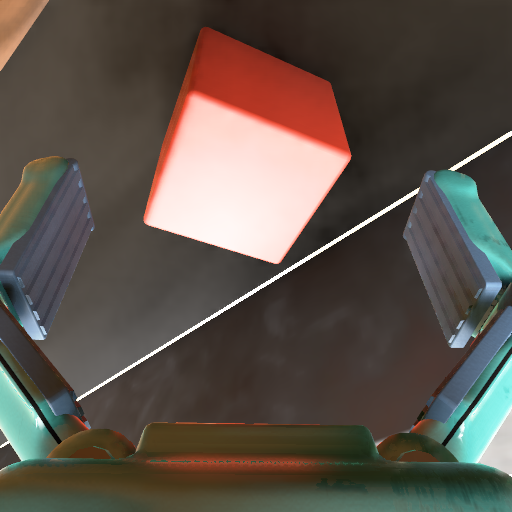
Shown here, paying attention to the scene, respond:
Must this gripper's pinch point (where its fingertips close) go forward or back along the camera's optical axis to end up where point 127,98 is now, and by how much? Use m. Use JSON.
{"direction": "forward", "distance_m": 0.034}

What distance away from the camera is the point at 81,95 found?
16.9 cm

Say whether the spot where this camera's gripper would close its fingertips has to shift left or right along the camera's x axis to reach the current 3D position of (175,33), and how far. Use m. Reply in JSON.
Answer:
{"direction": "left", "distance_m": 0.026}

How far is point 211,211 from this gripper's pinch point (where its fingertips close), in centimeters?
1.6

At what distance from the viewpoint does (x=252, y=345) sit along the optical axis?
22.5cm

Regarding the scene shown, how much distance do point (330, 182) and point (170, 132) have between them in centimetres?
5.2

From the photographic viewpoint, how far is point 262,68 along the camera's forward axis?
0.480 ft

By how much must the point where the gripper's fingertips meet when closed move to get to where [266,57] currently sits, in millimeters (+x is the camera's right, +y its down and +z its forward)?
(5, -50, 19)

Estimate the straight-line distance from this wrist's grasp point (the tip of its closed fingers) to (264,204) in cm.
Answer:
0.8

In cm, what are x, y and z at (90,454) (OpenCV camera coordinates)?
(-2.4, 2.9, 6.6)

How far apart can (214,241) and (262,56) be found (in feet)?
0.212

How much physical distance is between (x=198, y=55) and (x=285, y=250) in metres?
0.067

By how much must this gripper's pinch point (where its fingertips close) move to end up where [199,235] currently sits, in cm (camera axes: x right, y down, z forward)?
(-1.8, 1.1, 1.6)

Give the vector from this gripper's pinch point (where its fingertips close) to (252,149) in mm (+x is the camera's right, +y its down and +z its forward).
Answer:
(0, -13, -7)

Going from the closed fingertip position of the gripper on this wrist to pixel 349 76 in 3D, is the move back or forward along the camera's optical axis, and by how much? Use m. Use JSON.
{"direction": "forward", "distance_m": 0.029}

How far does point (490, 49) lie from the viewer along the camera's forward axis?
15.8 cm

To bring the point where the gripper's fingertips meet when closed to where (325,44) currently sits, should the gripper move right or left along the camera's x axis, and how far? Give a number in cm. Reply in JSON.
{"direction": "right", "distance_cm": 2.5}

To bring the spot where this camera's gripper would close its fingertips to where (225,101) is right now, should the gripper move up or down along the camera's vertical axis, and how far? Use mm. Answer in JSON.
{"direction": "up", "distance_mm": 23}

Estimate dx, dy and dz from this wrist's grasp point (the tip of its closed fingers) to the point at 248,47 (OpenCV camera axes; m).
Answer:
(-0.001, -0.053, 0.018)

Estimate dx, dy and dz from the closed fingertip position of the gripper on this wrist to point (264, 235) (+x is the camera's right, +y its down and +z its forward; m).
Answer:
(0.004, 0.011, 0.016)
